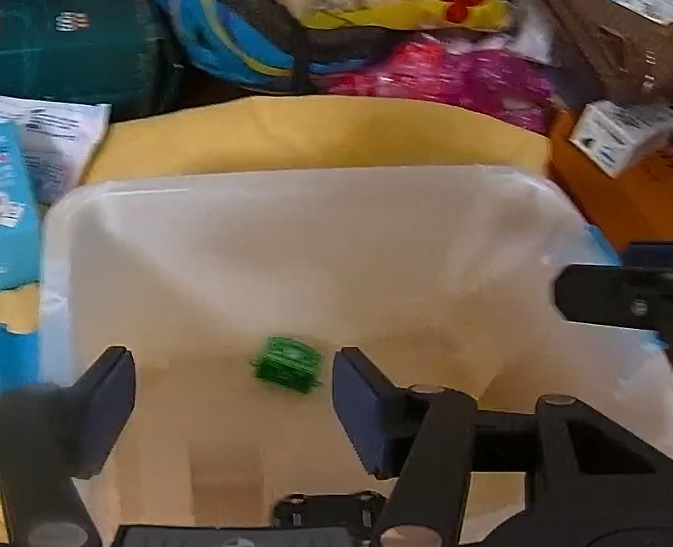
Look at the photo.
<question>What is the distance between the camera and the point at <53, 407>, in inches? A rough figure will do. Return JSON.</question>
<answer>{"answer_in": 3}</answer>
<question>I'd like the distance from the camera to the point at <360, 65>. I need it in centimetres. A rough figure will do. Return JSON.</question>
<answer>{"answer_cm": 51}</answer>
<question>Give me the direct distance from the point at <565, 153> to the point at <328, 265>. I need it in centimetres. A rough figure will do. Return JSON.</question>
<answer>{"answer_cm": 28}</answer>
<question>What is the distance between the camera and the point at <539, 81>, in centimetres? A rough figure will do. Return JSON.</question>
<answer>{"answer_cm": 54}</answer>
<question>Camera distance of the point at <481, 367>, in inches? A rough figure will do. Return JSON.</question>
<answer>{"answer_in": 16}</answer>
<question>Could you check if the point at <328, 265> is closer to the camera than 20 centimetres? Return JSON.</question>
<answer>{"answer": false}</answer>
